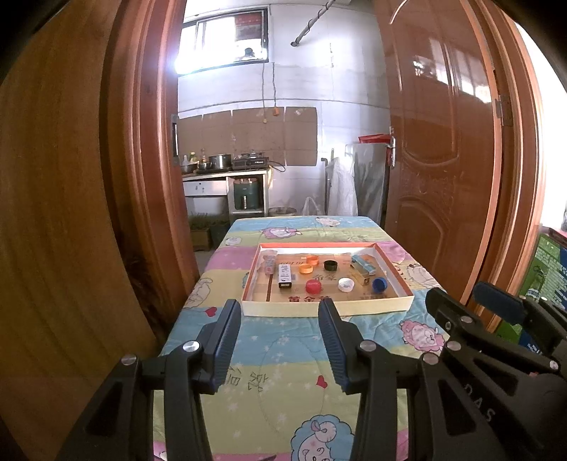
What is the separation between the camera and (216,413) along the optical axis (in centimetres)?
18.9

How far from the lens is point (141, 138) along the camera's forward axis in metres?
0.247

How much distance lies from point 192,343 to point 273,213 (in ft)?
6.912

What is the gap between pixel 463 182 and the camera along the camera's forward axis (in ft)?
1.714

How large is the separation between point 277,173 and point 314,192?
446 mm

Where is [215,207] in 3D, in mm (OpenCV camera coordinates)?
(-665, -408, 2107)

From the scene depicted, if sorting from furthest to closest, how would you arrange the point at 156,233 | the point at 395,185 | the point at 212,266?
the point at 395,185 → the point at 212,266 → the point at 156,233

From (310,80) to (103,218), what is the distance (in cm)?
245.5

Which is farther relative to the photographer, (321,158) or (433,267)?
(321,158)

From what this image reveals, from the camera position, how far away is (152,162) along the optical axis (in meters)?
0.284

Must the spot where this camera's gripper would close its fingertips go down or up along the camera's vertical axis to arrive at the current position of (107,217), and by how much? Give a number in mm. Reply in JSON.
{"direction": "up", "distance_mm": 71}

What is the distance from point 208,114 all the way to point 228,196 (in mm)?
1062

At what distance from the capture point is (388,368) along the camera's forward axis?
0.062 meters

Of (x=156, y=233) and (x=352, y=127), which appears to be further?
(x=352, y=127)

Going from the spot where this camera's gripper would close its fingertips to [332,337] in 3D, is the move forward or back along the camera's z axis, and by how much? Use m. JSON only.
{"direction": "back", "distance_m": 0.040}

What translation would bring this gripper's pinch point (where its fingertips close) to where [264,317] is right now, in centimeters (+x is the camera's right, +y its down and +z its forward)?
(-2.7, 8.1, 21.6)

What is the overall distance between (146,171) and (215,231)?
183.8 centimetres

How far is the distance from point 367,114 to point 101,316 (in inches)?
103.93

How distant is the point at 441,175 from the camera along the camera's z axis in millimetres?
653

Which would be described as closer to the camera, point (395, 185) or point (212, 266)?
point (212, 266)

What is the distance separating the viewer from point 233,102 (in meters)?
1.914

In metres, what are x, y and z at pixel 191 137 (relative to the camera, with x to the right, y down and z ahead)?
(-1.006, -1.225, 2.056)

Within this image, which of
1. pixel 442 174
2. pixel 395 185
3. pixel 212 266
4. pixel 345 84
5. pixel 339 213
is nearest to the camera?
pixel 212 266

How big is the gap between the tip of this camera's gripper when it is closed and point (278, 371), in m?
0.175

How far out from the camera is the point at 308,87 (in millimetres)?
1854

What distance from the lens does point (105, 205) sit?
19.3 cm

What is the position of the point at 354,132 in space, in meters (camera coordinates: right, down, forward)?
(0.801, -1.261, 2.049)
